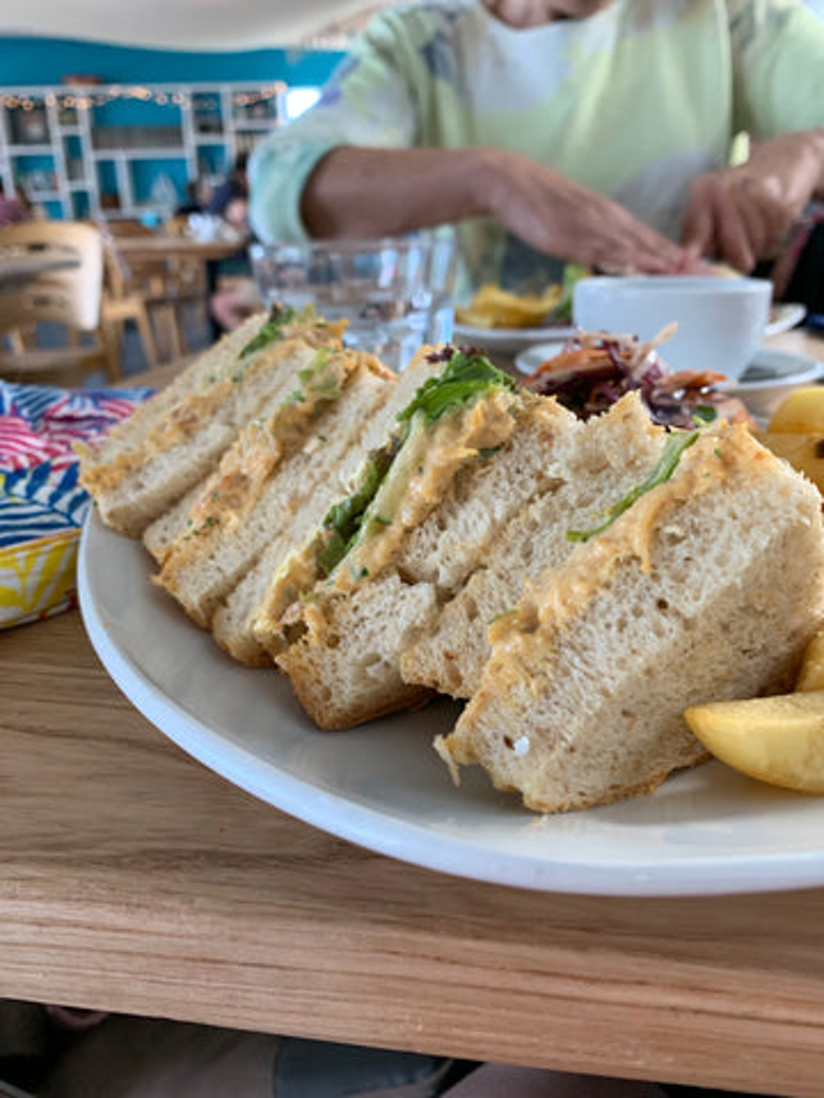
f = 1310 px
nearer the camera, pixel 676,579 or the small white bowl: Pixel 676,579
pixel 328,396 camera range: 543 millimetres
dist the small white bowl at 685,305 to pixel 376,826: 436 millimetres
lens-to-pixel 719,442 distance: 389 millimetres
